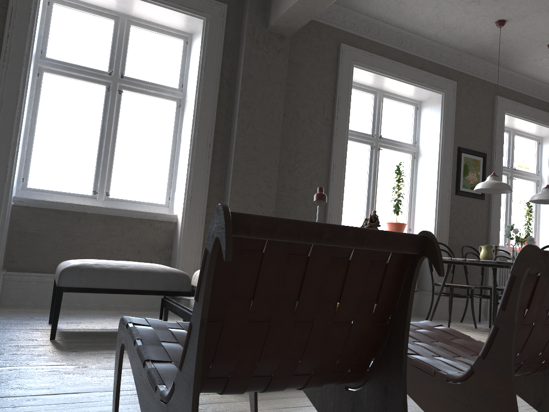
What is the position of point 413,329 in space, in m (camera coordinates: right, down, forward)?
(0.51, 0.53, 2.05)

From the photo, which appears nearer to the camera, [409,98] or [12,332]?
[12,332]

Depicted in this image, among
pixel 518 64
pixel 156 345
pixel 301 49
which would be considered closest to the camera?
pixel 156 345

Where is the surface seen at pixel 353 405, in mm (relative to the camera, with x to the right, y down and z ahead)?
(151, 513, 1223)

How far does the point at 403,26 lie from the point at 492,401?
4.90 meters

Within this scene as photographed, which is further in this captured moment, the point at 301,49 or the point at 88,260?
the point at 301,49

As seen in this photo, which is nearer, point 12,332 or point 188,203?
point 12,332

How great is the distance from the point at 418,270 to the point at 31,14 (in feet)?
13.1

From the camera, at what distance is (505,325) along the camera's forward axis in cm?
128

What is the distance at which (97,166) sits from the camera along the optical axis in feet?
14.4

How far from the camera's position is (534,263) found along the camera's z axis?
1.23 meters

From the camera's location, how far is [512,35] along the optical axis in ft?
17.7

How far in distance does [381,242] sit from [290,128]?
400 cm

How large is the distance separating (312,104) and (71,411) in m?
3.92

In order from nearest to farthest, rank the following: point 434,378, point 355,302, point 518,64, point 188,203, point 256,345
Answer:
point 256,345, point 355,302, point 434,378, point 188,203, point 518,64

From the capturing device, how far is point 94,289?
2950 millimetres

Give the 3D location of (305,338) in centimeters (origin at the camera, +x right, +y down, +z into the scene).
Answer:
(2, 29, 105)

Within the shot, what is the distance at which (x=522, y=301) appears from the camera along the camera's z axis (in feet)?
4.41

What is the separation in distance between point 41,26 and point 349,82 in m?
3.05

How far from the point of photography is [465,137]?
6108 mm

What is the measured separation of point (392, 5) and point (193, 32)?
2.08 m

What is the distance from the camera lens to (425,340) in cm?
188

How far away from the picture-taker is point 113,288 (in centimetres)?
301
